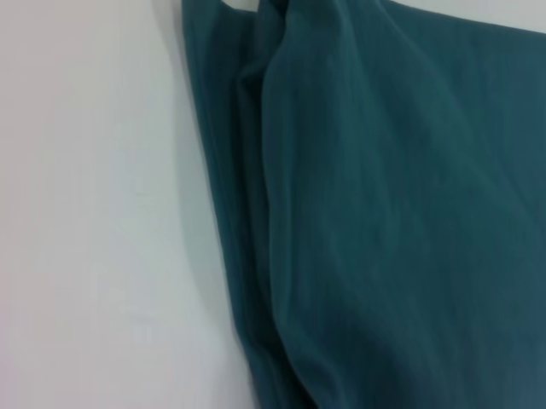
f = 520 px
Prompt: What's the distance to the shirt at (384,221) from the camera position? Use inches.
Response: Approx. 8.8 in

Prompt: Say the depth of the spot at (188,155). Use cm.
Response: Approx. 21.6 cm

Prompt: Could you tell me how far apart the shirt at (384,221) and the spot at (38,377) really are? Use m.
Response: Approx. 0.144 m

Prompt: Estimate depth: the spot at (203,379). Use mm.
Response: Approx. 188 mm

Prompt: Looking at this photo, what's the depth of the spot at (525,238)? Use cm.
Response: Approx. 26.5 cm

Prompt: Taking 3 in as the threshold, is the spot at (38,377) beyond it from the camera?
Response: Yes

